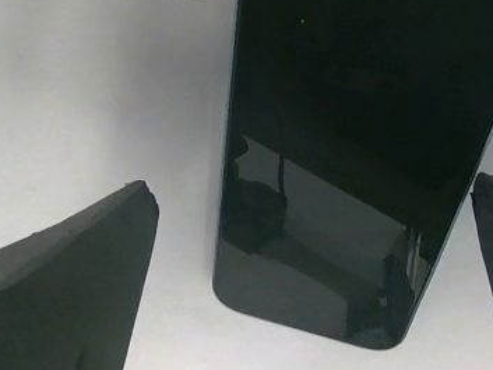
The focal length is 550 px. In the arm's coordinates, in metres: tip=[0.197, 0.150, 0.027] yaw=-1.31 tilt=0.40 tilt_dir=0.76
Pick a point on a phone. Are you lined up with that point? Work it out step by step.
Phone: at (374, 116)
Spot straight below the gripper: (322, 165)
Gap right in the image ≈ 0.014 m
Gap up in the image ≈ 0.018 m
Image right, in the arm's axes = (cos(yaw), sin(yaw)) = (cos(-1.31), sin(-1.31)) = (0.258, -0.966)
Image up, in the arm's axes = (-sin(yaw), cos(yaw)) = (0.966, 0.258)
Move = gap right · image right + gap up · image up = 0.014 · (0.258, -0.966) + 0.018 · (0.966, 0.258) = (0.021, -0.009) m
New position = tip + move = (0.197, 0.150) + (0.021, -0.009) = (0.218, 0.141) m
Distance to move = √(0.021² + (-0.009)²) = 0.023 m
Lined up (within 0.02 m)? 0.023 ≥ 0.02, so no
